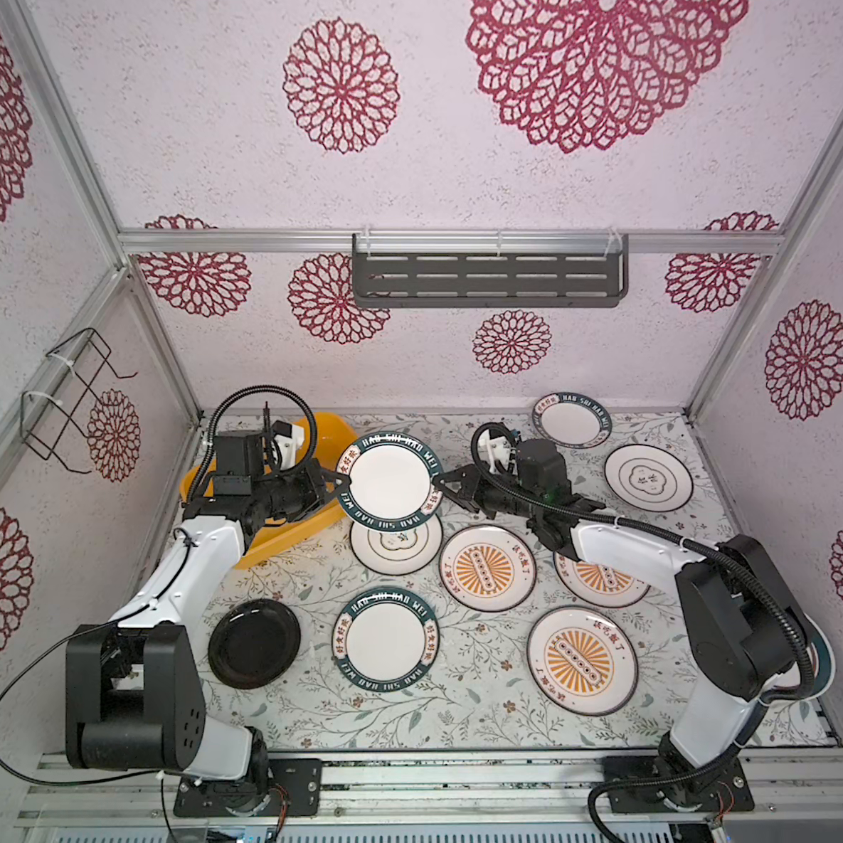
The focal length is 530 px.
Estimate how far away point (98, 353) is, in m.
0.858
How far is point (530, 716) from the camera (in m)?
0.822
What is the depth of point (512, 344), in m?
1.167
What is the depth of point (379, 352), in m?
1.166
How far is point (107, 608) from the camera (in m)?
0.472
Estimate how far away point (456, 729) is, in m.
0.807
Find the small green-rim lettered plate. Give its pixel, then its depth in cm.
(570, 419), 123.1 cm
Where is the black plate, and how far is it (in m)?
(256, 640), 0.883 m
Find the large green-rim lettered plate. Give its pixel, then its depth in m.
(384, 639), 0.893 m
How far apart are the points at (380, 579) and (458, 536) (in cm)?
16.9
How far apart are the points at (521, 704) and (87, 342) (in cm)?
89.5
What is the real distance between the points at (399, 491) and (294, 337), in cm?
47.2
